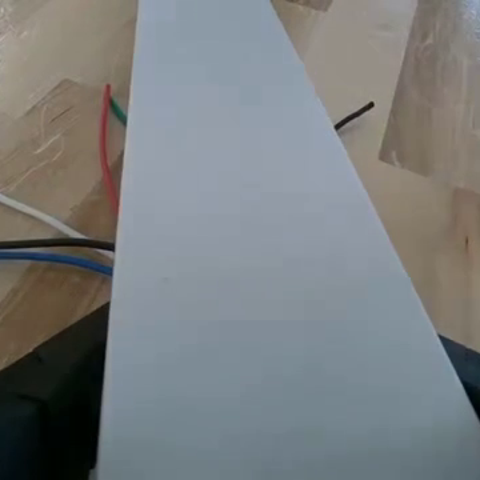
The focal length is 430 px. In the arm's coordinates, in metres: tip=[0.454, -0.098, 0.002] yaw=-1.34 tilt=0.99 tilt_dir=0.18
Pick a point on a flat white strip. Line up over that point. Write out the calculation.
Flat white strip: at (252, 267)
Spot straight below the gripper: (240, 316)
Offset right in the image ≈ -0.003 m
Offset up in the image ≈ -0.007 m, after correcting for the viewing angle (in raw pixels, the point is above the landing spot)
Image right, in the arm's axes = (cos(yaw), sin(yaw)) = (cos(-1.34), sin(-1.34)) = (0.229, -0.973)
Image up, in the arm's axes = (-sin(yaw), cos(yaw)) = (0.973, 0.229)
Move = offset right * image right + offset up * image up = -0.003 * (0.229, -0.973) + (-0.007) * (0.973, 0.229) = (-0.007, 0.001) m
Goal = tip + move = (0.454, -0.098) + (-0.007, 0.001) = (0.447, -0.097) m
Length of the move = sqrt((-0.007)^2 + 0.001^2) = 0.007 m
Lined up to begin with (within 0.02 m)? 0.007 < 0.02, so yes
